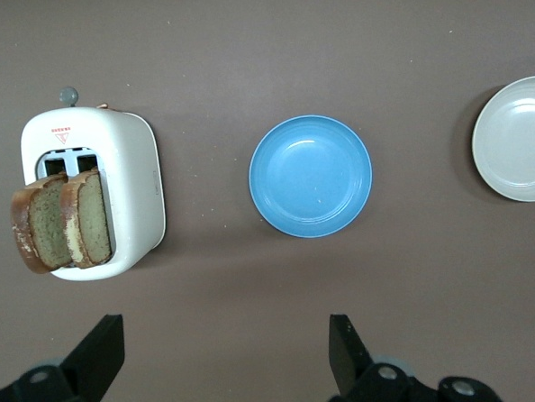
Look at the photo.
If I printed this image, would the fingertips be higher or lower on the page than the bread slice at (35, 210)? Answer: Lower.
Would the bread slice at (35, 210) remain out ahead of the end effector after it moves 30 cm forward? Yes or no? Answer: No.
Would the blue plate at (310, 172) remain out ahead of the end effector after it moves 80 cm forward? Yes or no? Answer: No.
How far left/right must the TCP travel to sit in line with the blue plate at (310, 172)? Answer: Right: 11.0 cm.
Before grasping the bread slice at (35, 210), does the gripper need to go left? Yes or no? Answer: Yes.
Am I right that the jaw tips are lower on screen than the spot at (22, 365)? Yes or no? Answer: No.
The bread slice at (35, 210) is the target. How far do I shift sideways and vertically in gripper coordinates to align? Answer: Left: 22.1 cm, up: 2.1 cm.
